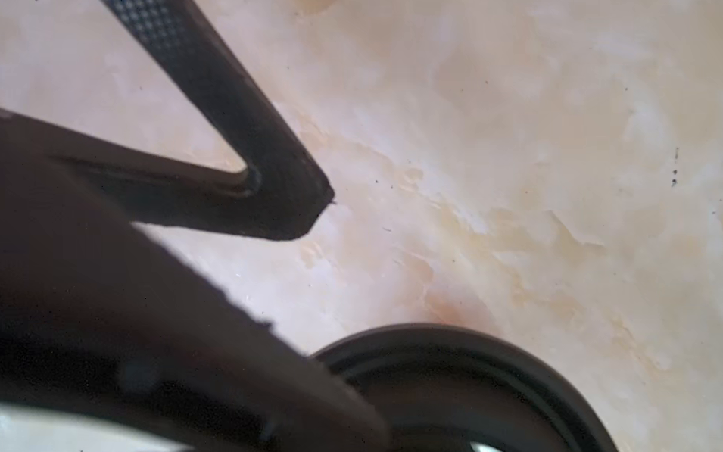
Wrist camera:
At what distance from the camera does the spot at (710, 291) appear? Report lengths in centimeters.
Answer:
Approximately 19.3 cm.
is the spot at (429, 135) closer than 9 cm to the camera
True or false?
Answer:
false
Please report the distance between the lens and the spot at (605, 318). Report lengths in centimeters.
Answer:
Depth: 19.7 cm.
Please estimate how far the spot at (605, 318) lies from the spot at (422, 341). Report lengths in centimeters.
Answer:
Straight line: 13.5 cm.
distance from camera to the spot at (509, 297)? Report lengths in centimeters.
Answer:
That's 20.2 cm.
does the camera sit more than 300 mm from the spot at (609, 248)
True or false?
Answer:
false
